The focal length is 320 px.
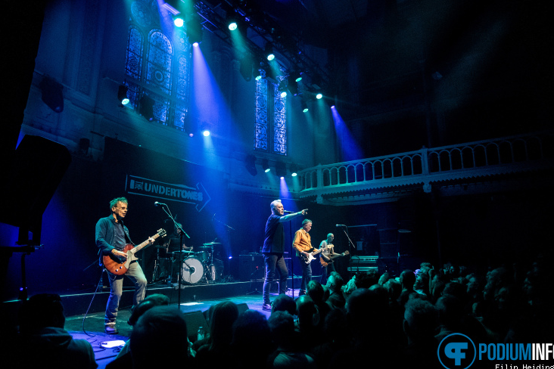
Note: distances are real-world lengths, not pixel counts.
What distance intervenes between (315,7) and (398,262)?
12.5 m

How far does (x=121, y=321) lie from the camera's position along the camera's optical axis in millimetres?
5159

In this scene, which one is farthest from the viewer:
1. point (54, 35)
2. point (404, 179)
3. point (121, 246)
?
point (404, 179)

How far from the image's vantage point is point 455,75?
14285 millimetres

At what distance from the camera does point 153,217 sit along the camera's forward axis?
8.91 m

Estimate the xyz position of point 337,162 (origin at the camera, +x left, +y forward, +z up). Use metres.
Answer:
(-2.83, 14.78, 1.00)

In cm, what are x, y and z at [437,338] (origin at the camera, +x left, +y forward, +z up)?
(-111, 218, -106)

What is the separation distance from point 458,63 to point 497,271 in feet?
42.0

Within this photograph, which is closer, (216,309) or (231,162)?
(216,309)

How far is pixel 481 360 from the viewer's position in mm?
2124

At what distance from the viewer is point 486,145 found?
38.7ft

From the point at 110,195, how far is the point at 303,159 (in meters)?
9.40

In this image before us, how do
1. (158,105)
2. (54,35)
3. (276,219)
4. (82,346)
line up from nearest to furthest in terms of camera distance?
(82,346) < (276,219) < (54,35) < (158,105)

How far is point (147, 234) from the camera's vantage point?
870 centimetres

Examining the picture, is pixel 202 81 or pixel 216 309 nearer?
pixel 216 309

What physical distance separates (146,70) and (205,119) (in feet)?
8.25

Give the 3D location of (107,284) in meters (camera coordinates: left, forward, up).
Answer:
(3.79, 7.17, -2.24)

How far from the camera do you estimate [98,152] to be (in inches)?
336

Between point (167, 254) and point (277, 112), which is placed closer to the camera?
point (167, 254)

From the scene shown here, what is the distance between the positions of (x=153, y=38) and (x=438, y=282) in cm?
1108

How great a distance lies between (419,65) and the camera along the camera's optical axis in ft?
48.2

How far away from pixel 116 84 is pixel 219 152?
4110 millimetres

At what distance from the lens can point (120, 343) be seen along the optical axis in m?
3.79
